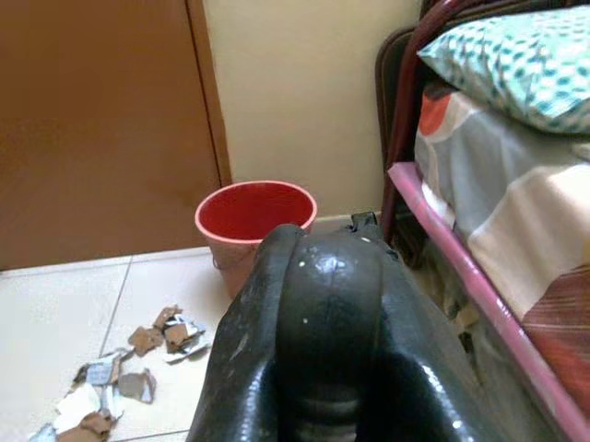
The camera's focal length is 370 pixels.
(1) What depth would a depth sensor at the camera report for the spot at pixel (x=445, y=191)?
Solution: About 0.772 m.
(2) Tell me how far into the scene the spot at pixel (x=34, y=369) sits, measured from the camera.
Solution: About 0.916 m.
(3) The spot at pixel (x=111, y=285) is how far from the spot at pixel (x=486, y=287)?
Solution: About 1.019 m.
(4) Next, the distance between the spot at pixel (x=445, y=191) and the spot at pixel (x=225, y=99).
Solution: About 0.586 m.
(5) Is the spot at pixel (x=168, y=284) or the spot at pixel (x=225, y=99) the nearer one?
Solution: The spot at pixel (x=225, y=99).
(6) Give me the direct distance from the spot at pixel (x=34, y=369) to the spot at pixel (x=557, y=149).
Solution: About 1.187 m.
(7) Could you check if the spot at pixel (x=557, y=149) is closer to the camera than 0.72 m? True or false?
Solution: True.
